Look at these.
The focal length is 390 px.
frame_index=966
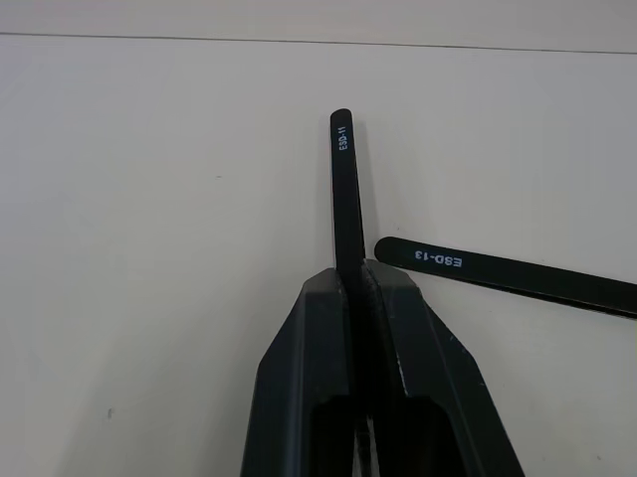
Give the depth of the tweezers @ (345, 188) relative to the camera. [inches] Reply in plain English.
In camera coordinates, the tweezers @ (345, 188) have a depth of 4.4 in.
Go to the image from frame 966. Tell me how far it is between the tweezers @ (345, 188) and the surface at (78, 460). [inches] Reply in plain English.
As the crow flies, the tweezers @ (345, 188) to the surface at (78, 460) is 3.3 in.
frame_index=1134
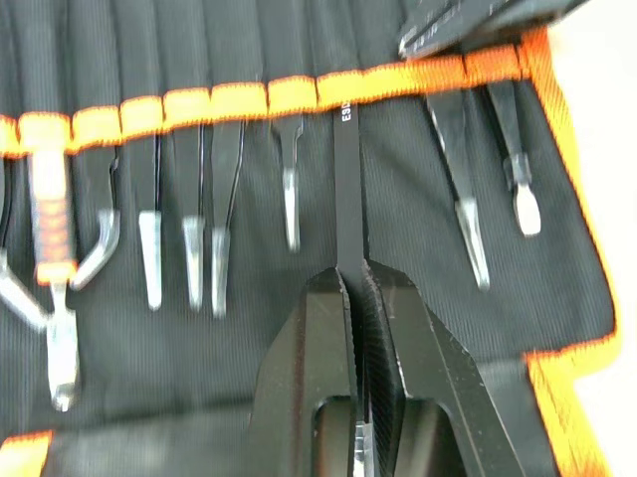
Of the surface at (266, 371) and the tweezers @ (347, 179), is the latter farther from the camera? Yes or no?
Yes
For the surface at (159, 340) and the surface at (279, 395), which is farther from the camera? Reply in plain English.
Looking at the surface at (159, 340) and the surface at (279, 395), the one further back is the surface at (159, 340).
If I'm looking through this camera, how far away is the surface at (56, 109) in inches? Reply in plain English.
By my estimate, the surface at (56, 109) is 4.7 in from the camera.
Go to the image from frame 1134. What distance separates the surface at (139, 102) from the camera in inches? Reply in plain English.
The surface at (139, 102) is at a depth of 4.8 in.
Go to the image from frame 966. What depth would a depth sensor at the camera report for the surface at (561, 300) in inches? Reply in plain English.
The distance between the camera and the surface at (561, 300) comes out to 3.6 in.
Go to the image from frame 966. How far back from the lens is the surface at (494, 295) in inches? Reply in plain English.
In camera coordinates, the surface at (494, 295) has a depth of 3.7 in.
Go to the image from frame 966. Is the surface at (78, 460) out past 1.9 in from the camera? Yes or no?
Yes
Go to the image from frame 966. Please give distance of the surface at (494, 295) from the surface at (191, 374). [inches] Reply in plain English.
The surface at (191, 374) lies at a distance from the surface at (494, 295) of about 2.8 in.
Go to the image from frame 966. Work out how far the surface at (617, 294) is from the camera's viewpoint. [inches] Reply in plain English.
The camera is separated from the surface at (617, 294) by 3.5 in.
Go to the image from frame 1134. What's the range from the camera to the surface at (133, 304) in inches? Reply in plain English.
From where the picture was taken, the surface at (133, 304) is about 4.5 in away.
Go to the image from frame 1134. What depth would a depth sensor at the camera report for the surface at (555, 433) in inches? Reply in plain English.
The distance between the camera and the surface at (555, 433) comes out to 4.0 in.
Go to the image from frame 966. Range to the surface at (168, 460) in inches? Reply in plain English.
The distance from the camera to the surface at (168, 460) is 2.9 in.
